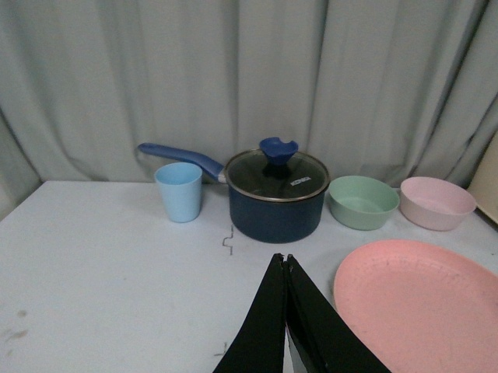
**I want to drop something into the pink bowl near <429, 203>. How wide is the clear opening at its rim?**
114 mm

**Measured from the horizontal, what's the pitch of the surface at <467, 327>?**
3°

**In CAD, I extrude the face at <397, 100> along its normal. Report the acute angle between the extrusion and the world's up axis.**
85°

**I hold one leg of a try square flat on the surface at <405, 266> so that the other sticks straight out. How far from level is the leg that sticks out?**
70°

